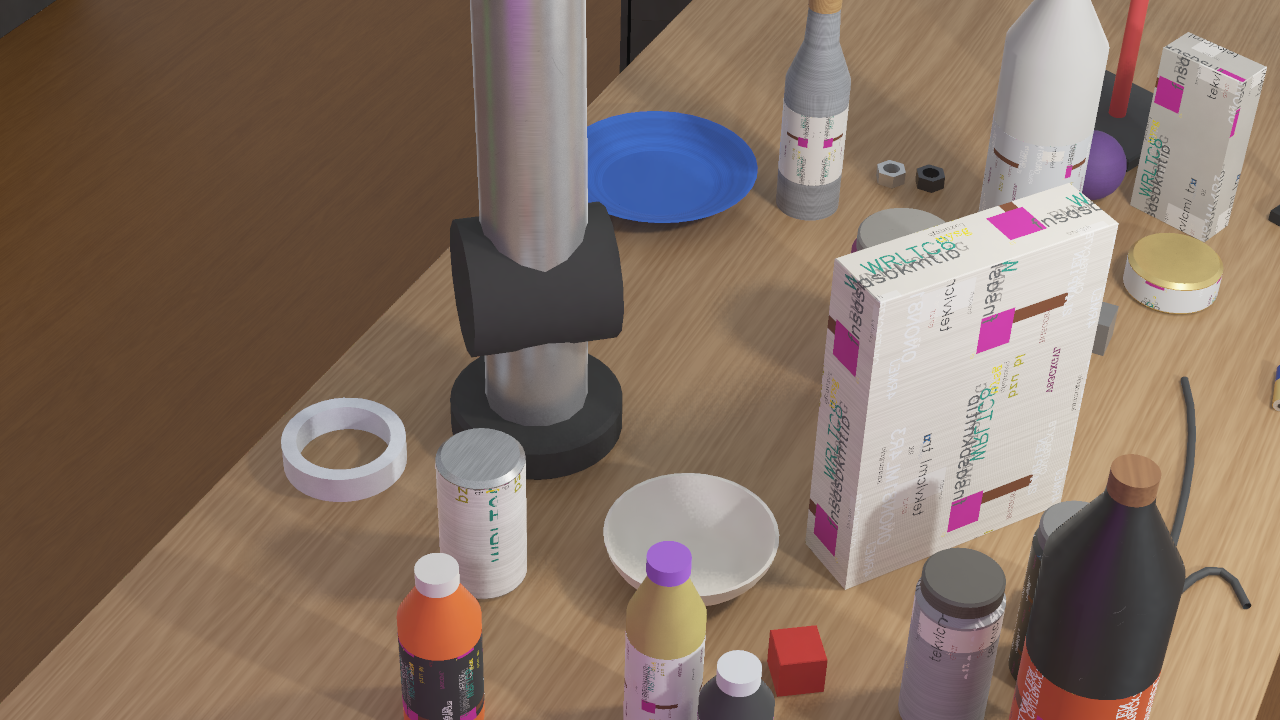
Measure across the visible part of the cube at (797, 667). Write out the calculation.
Real size ≈ 4.7 cm
Edges: (793, 628), (801, 693)
Size in pixels = √((801 - 793)² + (693 - 628)²) = 65 px
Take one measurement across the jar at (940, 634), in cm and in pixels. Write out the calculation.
Real size ≈ 6.0 cm
Edges: (909, 630), (997, 643)
Size in pixels = √((997 - 909)² + (643 - 630)²) = 89 px
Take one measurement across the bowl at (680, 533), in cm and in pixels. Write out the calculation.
Real size ≈ 13.2 cm
Edges: (607, 515), (774, 556)
Size in pixels = √((774 - 607)² + (556 - 515)²) = 172 px
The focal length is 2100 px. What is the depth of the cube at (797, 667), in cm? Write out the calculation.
Distance from the camera = focal length × real size / size in pixels = 2100 × 4.7 / 65 = 151.8 cm
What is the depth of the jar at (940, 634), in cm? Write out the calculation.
Distance from the camera = focal length × real size / size in pixels = 2100 × 6.0 / 89 = 141.6 cm
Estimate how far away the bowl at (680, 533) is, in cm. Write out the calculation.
Distance from the camera = focal length × real size / size in pixels = 2100 × 13.2 / 172 = 161.2 cm
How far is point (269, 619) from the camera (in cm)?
157.2
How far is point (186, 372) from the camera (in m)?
2.85
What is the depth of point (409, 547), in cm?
163.4
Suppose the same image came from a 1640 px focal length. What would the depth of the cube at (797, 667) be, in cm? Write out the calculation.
Distance from the camera = focal length × real size / size in pixels = 1640 × 4.7 / 65 = 118.6 cm
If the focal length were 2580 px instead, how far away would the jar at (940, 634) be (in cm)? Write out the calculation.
Distance from the camera = focal length × real size / size in pixels = 2580 × 6.0 / 89 = 173.9 cm
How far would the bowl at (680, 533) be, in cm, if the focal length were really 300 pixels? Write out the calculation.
Distance from the camera = focal length × real size / size in pixels = 300 × 13.2 / 172 = 23.0 cm
